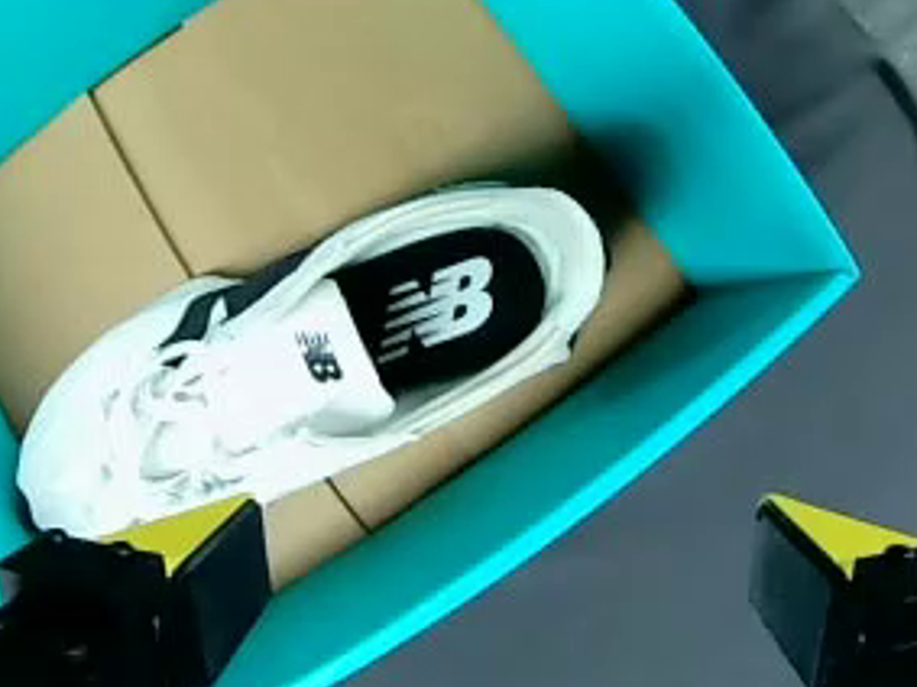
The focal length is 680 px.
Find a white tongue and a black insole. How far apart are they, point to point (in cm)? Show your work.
White tongue: pixel (302, 367), depth ≈ 23.1 cm
Black insole: pixel (445, 302), depth ≈ 29.1 cm
Gap across the image ≈ 4.9 cm
Depth gap = 29.1 − 23.1 = 6.0 cm
Straight-line distance = √(gap across the image² + depth gap²) = √(4.9² + 6.0²) = 7.7 cm
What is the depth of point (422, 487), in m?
0.324
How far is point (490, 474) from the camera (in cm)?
29.2
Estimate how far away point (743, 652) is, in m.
0.345
